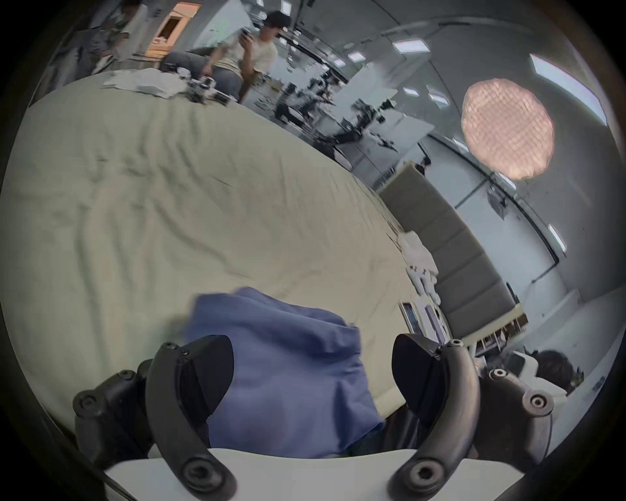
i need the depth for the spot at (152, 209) Roughly 17.3 cm.
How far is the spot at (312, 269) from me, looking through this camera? Roughly 31.3 cm.
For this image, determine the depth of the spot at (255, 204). Roughly 31.6 cm.
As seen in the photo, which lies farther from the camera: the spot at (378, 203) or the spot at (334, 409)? The spot at (378, 203).
